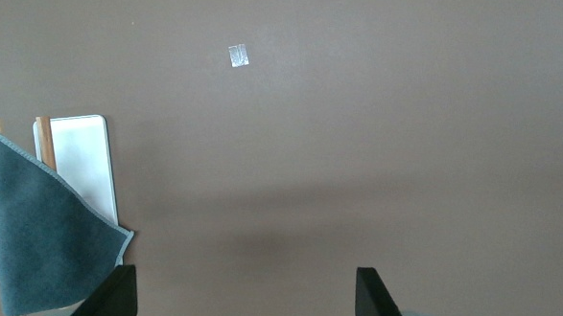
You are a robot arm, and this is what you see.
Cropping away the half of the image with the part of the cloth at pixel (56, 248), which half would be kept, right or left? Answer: right
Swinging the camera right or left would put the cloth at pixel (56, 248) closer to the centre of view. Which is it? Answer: left
